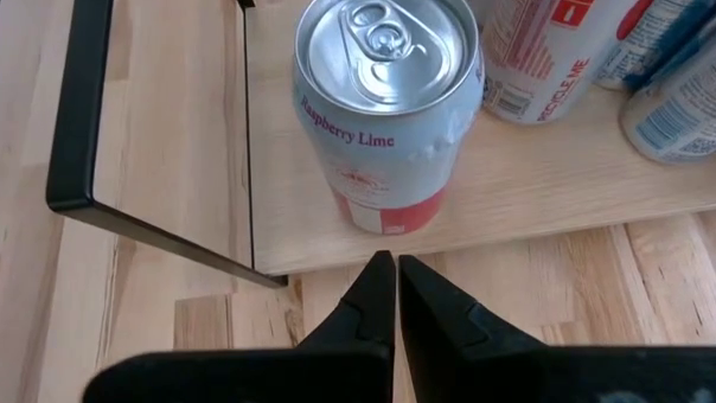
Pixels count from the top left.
Prompt: Quick one: depth of pixel (262, 115)?
Response: 0.252 metres.

Prompt: Depth reading at pixel (478, 133)?
Response: 0.235 metres.

Prompt: Determine whether pixel (487, 128) is positioned at a distance of less than 0.1 metres from the camera.
Response: No.

Prompt: Along the viewing direction, how far away is pixel (512, 228)?
Response: 0.215 metres.

Prompt: I want to know how far pixel (344, 234) is from the camera.
Response: 0.223 metres.

Prompt: Where along the depth axis is pixel (39, 180), counting from the camera?
Response: 0.304 metres.

